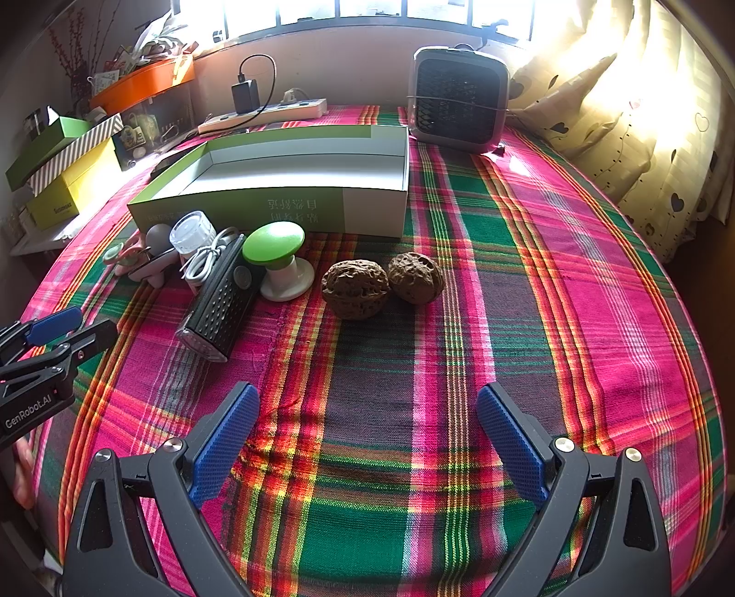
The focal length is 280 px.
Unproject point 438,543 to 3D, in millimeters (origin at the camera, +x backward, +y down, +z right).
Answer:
(-75, 88, 27)

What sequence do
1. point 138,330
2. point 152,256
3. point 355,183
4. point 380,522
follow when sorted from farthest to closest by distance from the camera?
1. point 355,183
2. point 152,256
3. point 138,330
4. point 380,522

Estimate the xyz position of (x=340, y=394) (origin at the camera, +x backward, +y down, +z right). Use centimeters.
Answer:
(-11.6, 3.7, -1.1)

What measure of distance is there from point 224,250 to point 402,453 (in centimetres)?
13.4

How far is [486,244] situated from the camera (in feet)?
0.581

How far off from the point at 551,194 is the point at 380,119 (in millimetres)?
298

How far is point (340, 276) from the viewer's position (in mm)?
125

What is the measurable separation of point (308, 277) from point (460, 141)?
0.843 ft

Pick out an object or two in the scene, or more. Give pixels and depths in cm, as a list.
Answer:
- small heater (459, 98): 23.7 cm
- green-topped knob (275, 257): 12.6 cm
- empty green box (257, 207): 17.0 cm

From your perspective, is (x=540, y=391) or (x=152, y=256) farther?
(x=152, y=256)

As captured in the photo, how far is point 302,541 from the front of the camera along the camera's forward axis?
7.6 centimetres

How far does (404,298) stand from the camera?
0.442ft

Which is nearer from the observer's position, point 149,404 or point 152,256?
point 149,404

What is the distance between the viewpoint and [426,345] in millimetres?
131

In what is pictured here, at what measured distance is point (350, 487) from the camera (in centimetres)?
9.1

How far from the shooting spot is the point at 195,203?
0.565ft

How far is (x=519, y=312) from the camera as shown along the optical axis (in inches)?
5.58

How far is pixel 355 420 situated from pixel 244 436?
0.146 ft
